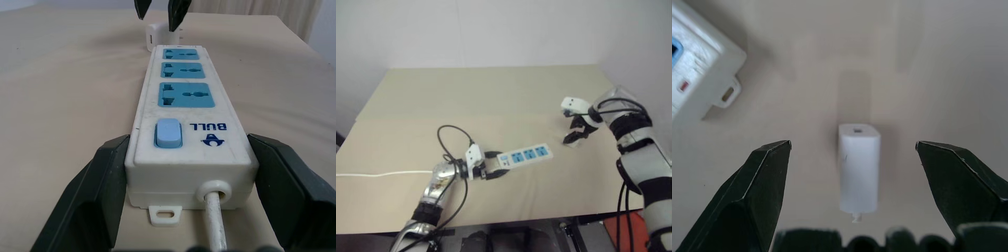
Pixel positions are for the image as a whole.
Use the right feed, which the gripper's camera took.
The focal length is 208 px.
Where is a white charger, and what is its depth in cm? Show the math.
Location: (859, 167)
Edge pixels: (839, 172), (879, 173)
Span in pixels = sqrt((879 - 839)**2 + (173 - 172)**2) = 40 px
True span ~ 2.3 cm
Distance from the camera = focal length * true span / span in pixels = 208 * 2.3 / 40 = 12.0 cm
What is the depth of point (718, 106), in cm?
13.8
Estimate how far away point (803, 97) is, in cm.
14.5
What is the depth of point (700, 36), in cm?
10.3
